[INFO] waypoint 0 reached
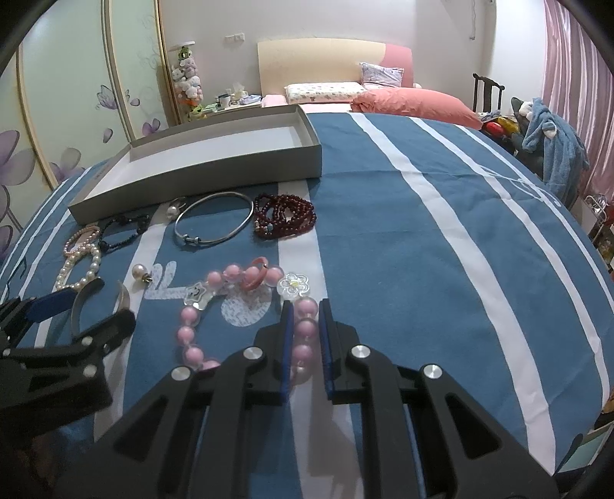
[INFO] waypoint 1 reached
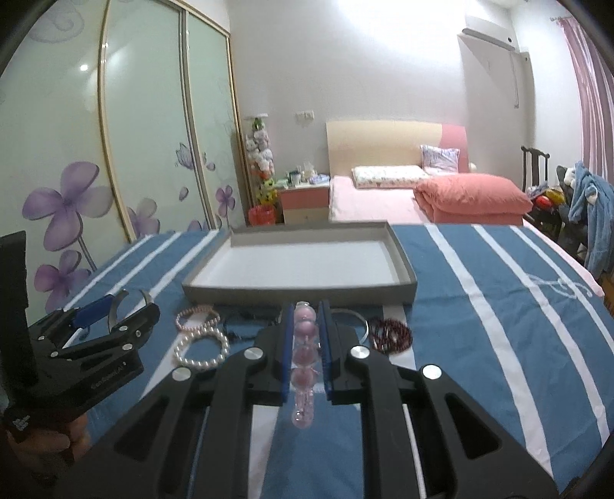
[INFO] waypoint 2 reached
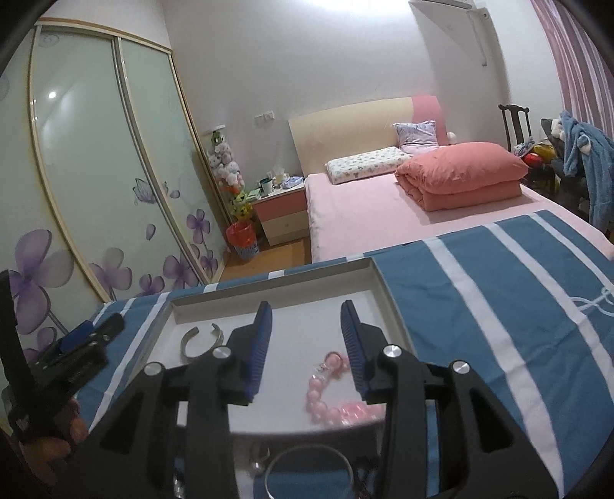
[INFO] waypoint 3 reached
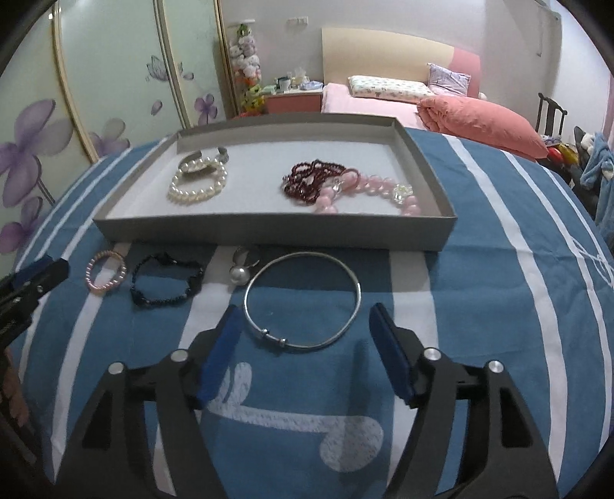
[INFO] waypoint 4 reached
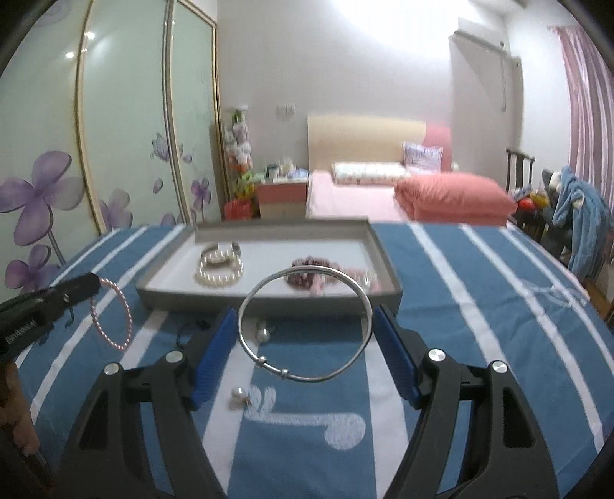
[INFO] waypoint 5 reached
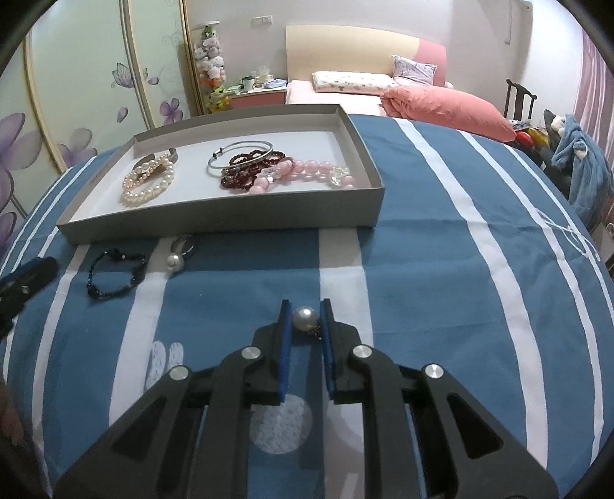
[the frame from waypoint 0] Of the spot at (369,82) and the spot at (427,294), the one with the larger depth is the spot at (369,82).
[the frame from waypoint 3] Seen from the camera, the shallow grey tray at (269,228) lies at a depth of 15 cm.
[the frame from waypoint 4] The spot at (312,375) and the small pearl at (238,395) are 7 cm apart.
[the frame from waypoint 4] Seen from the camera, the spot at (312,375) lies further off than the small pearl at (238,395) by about 3 cm.
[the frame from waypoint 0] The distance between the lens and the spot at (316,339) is 11 cm.
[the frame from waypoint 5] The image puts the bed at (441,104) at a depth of 82 cm.
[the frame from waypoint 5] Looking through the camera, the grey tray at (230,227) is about 16 cm away.
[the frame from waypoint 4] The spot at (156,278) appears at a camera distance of 29 cm.
